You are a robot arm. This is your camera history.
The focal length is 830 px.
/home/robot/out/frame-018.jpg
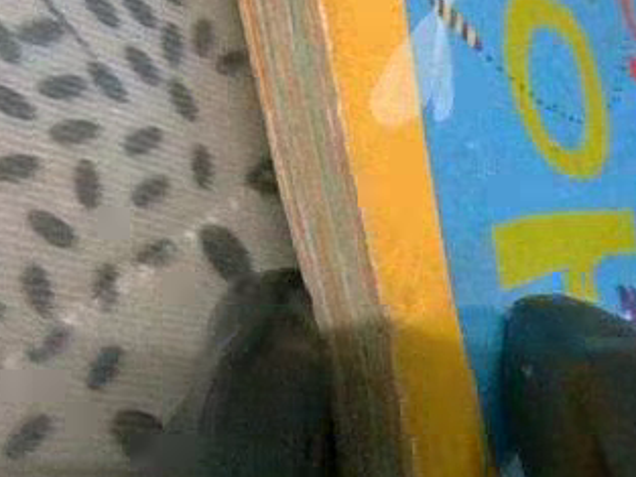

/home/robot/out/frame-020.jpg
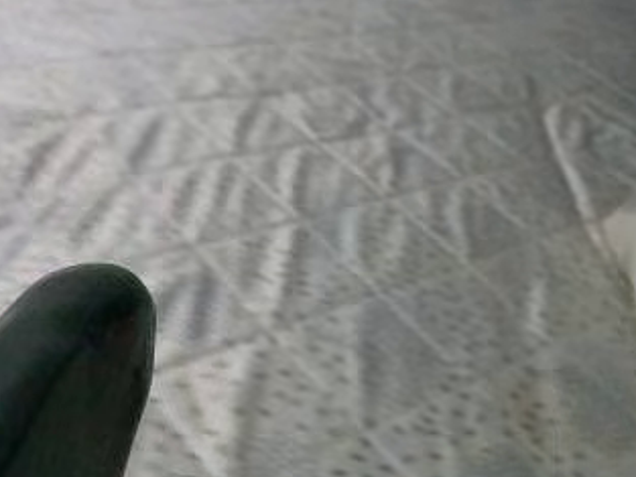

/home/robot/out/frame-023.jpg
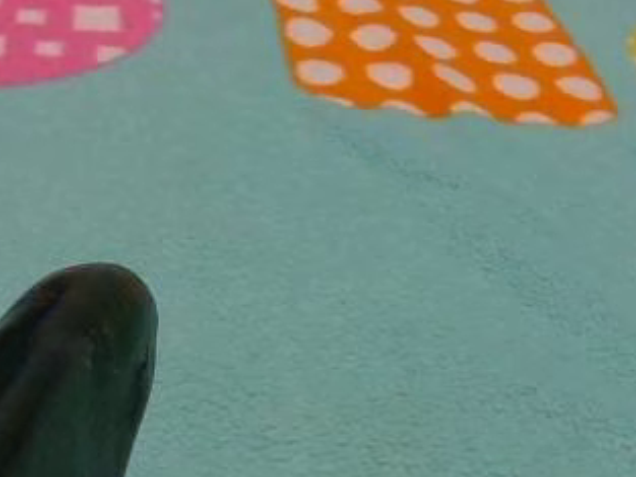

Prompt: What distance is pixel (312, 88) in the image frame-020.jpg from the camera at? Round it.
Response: Roughly 85 cm.

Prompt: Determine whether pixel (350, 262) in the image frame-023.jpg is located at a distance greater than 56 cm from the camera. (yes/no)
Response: No.

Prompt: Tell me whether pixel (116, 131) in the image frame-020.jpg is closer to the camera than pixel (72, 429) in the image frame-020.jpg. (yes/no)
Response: No.

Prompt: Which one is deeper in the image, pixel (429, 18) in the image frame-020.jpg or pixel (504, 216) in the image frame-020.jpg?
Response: Pixel (429, 18) in the image frame-020.jpg, it's more distant.

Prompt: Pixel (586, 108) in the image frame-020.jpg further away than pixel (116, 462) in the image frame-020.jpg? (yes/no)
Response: Yes.

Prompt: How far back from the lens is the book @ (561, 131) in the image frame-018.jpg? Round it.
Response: That's 13 cm.

